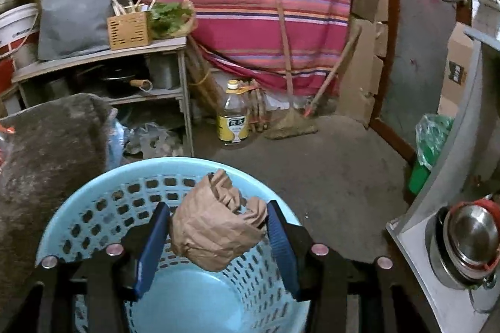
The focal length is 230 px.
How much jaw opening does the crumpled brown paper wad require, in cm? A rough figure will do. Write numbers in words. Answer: Four centimetres.
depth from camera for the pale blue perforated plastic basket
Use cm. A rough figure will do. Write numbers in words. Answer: Twenty-two centimetres.
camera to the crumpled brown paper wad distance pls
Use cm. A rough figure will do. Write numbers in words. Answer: Eleven centimetres.
